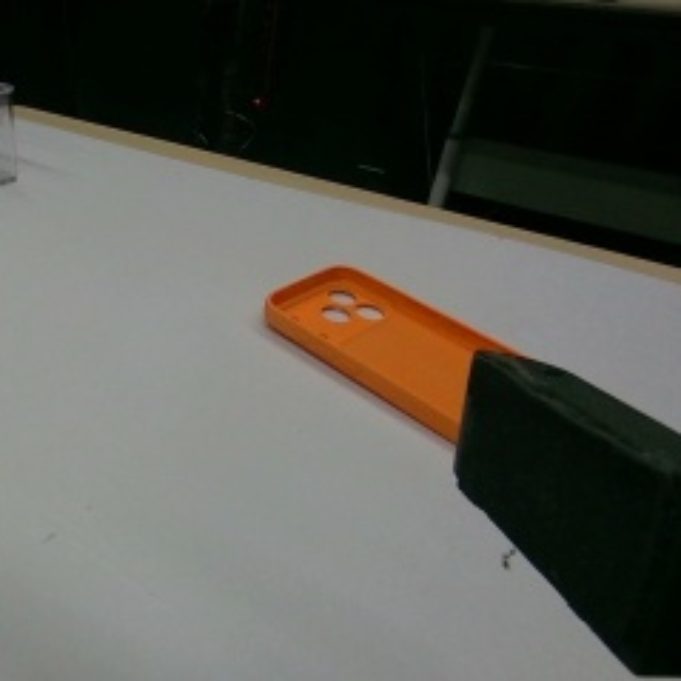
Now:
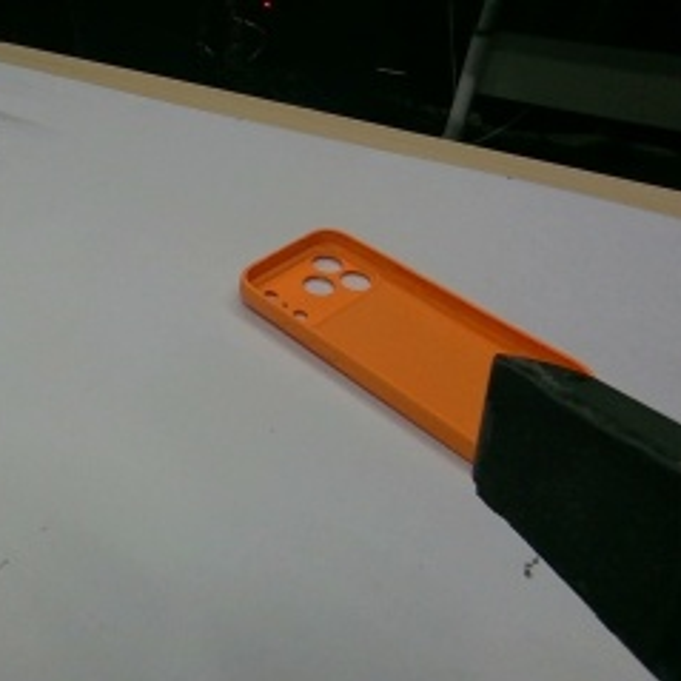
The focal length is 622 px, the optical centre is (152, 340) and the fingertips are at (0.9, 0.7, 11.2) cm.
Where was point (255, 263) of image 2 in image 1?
[279, 289]
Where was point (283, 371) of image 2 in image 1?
[308, 384]
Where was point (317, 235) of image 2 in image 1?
[333, 270]
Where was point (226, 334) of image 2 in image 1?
[249, 351]
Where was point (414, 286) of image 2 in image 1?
[425, 317]
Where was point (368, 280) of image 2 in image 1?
[381, 312]
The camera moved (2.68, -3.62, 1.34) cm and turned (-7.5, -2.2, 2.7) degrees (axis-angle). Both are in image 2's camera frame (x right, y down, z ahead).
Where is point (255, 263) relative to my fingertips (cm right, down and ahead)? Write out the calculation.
In image 1: (279, 289)
Lens distortion: small
Corrected for the turn = (279, 289) rotated by (7.5, 2.2, -2.7) degrees = (302, 198)
Shift in y = 198 - 263 = -65 px
Pixels from centre = 198 - 340 = -142 px
Depth = (focal length * move down - pixels from centre * move ahead) / shift = (622 * (-3.62) - (-142) * 1.34) / (-65) = (-2251.64 - (-190.28)) / (-65) = -2061.36 / (-65) = 31.7 cm
Right of the camera = (x - centre x) * depth / focal length = (255 - 152) * 31.7 / 622 = 5.2 cm
Down from the camera = (y - centre y) * depth / focal length = (263 - 340) * 31.7 / 622 = -3.9 cm
Offset = (right, down, depth) - fingertips = (5.2, -3.9, 31.7) - (0.9, 0.7, 11.2) = (4.3, -4.6, 20.5) cm
Between the fingers? no
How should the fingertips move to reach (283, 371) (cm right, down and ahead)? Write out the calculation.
In image 1: (308, 384)
Lens distortion: small
Corrected for the turn = (308, 384) rotated by (7.5, 2.2, -2.7) degrees = (334, 294)
Shift in y = 294 - 371 = -77 px
Pixels from centre = 294 - 340 = -46 px
Depth = (focal length * move down - pixels from centre * move ahead) / shift = (622 * (-3.62) - (-46) * 1.34) / (-77) = (-2251.64 - (-61.64)) / (-77) = -2190 / (-77) = 28.4 cm
Right of the camera = (x - centre x) * depth / focal length = (283 - 152) * 28.4 / 622 = 6.0 cm
Down from the camera = (y - centre y) * depth / focal length = (371 - 340) * 28.4 / 622 = 1.4 cm
Offset = (right, down, depth) - fingertips = (6.0, 1.4, 28.4) - (0.9, 0.7, 11.2) = (5.1, 0.7, 17.2) cm
Between the fingers? no
